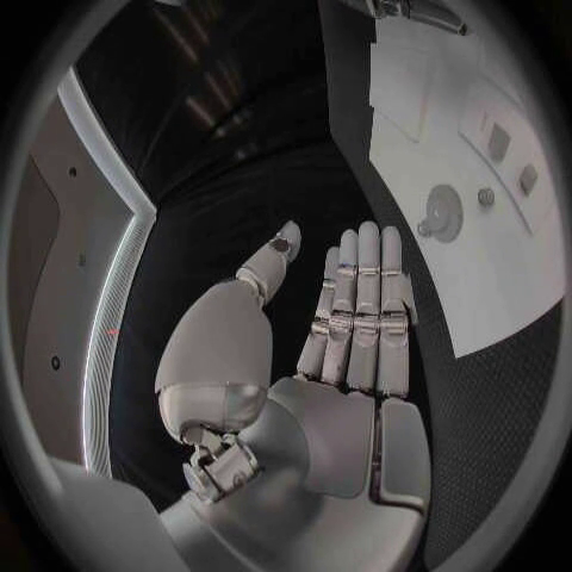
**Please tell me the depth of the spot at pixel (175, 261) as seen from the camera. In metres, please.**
It's about 1.013m away.

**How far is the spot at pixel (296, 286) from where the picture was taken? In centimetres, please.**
67.5cm or so.

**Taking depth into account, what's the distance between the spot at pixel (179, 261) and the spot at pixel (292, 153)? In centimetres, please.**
110.9cm

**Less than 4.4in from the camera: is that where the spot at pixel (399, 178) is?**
no

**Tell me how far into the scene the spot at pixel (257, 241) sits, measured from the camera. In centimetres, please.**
About 90.5cm from the camera.

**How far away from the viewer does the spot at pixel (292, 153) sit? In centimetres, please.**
It's roughly 116.9cm from the lens.

